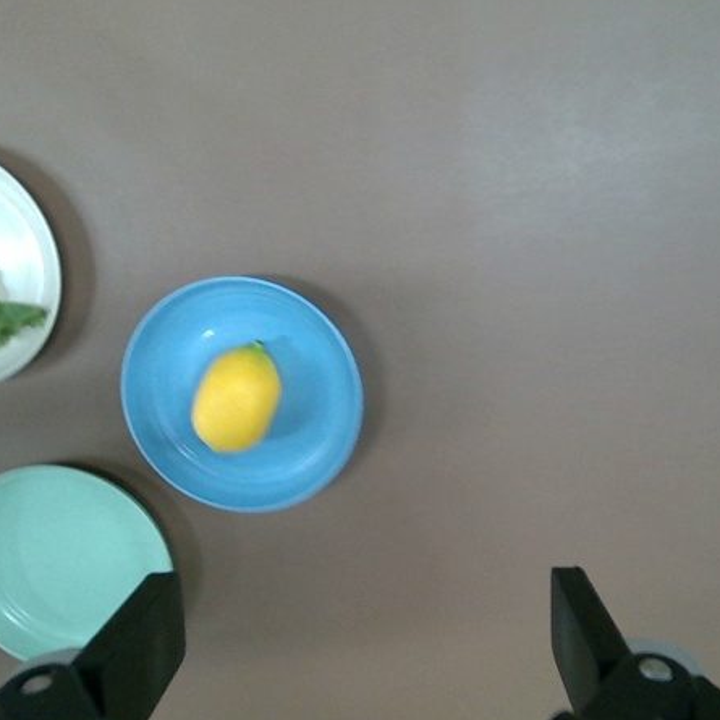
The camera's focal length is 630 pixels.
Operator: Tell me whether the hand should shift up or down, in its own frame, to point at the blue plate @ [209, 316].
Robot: Up.
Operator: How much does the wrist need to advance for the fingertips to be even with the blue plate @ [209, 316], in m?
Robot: 0.370 m.
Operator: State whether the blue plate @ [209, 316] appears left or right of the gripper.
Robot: Left.
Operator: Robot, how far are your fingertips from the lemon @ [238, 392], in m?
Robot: 0.337 m.
